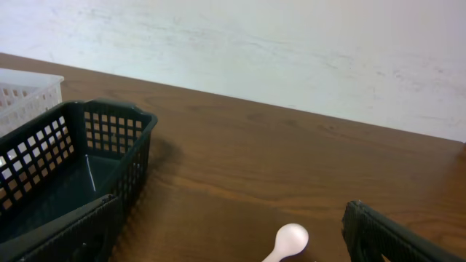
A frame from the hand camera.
Operator: Left or right of the claw is the white basket located at <25, 100>?
(A) right
(B) left
Robot: B
Operator: What distance separates the white basket located at <25, 100> from the camera?
(A) 29.6 cm
(B) 49.0 cm
Robot: A
Operator: Give the up/down error between the gripper's forward axis and the white spoon located at <292, 239>, measured in the wrist camera view.
(A) 16.1 cm up
(B) 16.1 cm down
Robot: B
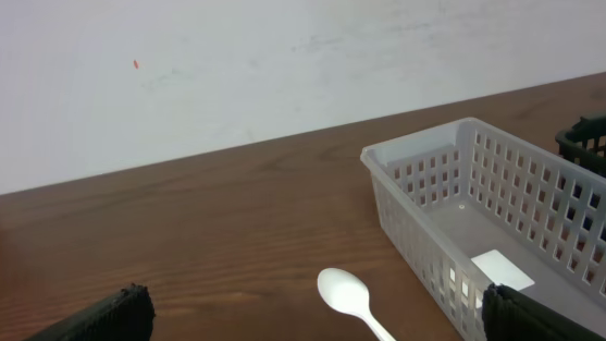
Operator: Left or right of the claw is the white basket located at <479, 194>?
(A) left
(B) right
Robot: B
Operator: What distance separates the spoon located at <344, 291> from the camera?
(A) 3.1 cm
(B) 31.2 cm
(C) 6.6 cm
(D) 14.4 cm
Robot: B
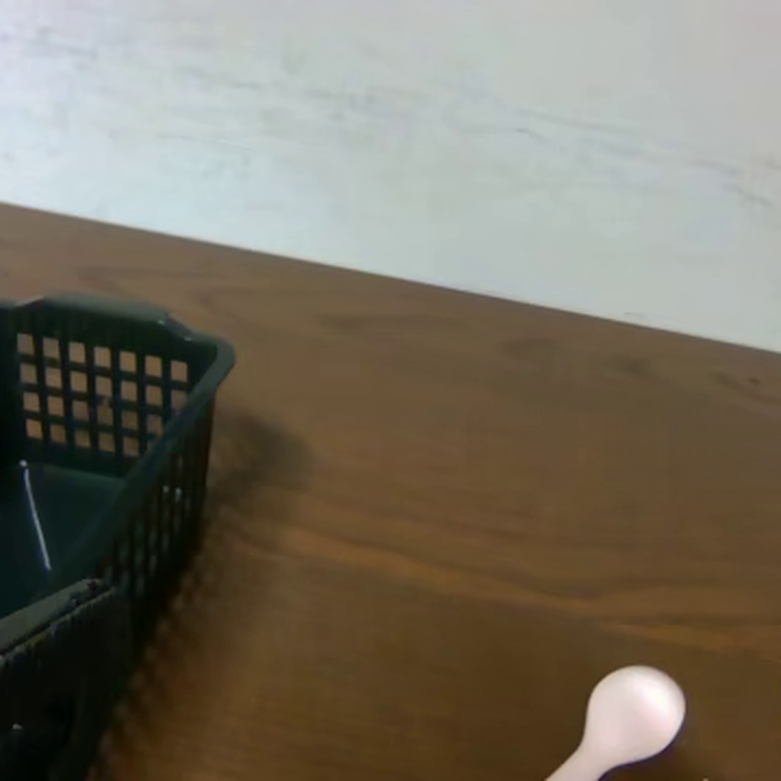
Operator: Left or right of the claw is the white spoon located at <636, 712>?
(A) left
(B) right
Robot: B
Operator: What distance separates the white spoon located at <636, 712> from the camera?
(A) 27.7 cm
(B) 52.5 cm
Robot: A
